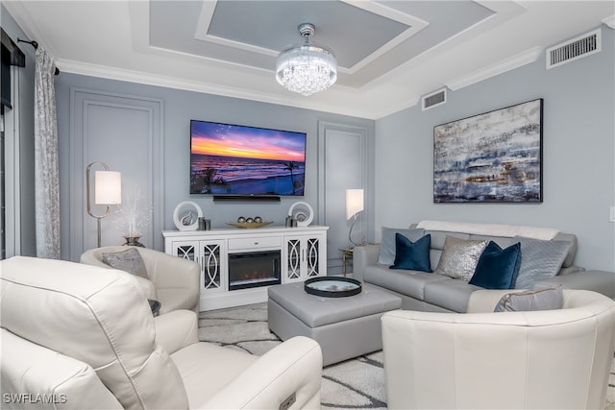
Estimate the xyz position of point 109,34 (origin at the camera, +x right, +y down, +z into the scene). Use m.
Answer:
(-1.67, -1.44, 2.72)

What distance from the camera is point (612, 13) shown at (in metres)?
2.37

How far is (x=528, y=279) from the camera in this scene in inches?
93.8

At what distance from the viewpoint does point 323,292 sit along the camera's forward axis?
7.86 feet

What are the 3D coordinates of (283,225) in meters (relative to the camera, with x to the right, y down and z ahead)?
(-0.32, 0.27, 4.33)

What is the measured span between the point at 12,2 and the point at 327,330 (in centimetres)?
308

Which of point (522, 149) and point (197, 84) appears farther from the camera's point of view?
point (197, 84)

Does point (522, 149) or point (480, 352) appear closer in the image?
point (480, 352)

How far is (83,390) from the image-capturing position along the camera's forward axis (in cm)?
63

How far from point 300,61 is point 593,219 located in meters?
2.66

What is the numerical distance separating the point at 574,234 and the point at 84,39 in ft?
14.8

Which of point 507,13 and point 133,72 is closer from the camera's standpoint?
point 507,13

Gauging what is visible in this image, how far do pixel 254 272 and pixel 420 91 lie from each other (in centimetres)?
306

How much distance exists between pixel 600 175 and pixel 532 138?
606 mm

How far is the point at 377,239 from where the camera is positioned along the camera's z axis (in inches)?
199

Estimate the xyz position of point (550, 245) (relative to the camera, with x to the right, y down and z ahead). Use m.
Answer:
(1.84, 0.31, 2.44)

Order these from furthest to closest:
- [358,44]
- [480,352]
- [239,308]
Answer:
[239,308] > [358,44] > [480,352]

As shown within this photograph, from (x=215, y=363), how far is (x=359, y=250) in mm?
2493

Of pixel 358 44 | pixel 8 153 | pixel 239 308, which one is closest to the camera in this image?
pixel 8 153

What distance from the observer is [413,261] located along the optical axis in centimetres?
327

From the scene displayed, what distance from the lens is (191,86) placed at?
12.4 ft

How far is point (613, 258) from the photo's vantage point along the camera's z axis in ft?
8.14

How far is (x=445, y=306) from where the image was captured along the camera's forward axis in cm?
263
